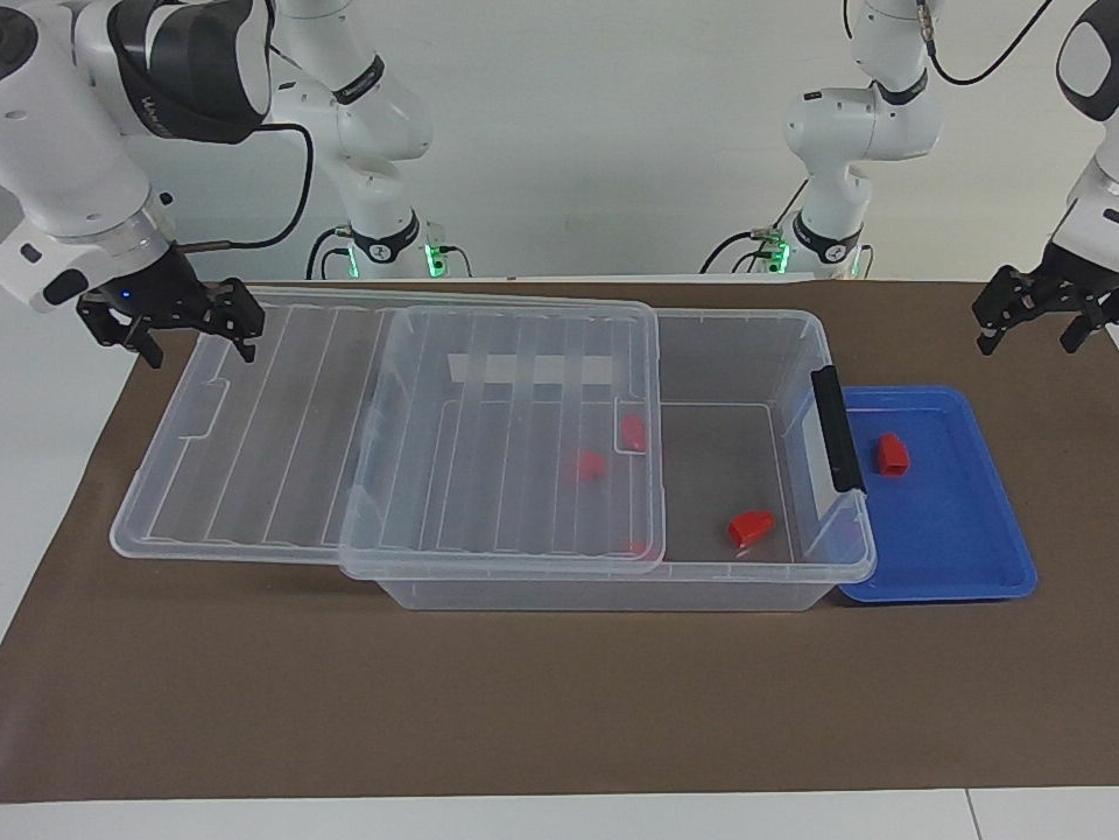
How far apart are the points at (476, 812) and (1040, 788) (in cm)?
62.4
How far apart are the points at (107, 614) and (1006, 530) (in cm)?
116.0
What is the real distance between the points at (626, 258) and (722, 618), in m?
1.34
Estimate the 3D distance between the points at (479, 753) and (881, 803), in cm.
44.6
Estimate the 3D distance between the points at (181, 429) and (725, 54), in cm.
132.5
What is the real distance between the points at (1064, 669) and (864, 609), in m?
0.24
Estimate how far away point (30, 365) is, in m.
1.11
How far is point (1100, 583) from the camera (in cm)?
94.2
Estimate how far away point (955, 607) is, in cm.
91.3
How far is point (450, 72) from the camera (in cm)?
156.6
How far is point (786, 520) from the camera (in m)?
0.98
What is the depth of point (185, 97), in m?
0.53
